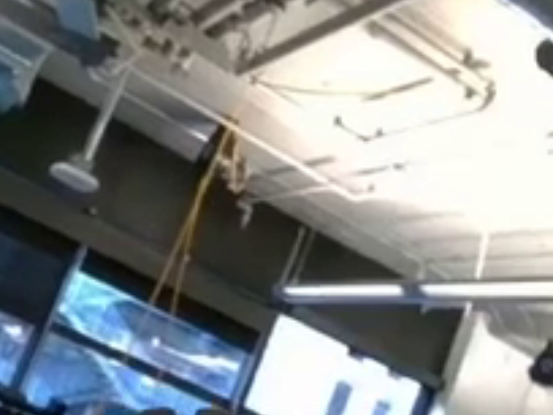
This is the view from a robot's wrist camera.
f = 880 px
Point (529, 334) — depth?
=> 5.14 meters.
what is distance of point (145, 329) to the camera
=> 4.92 meters.
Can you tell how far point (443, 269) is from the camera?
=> 5.07 meters.
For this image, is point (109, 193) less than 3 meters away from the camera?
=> No.
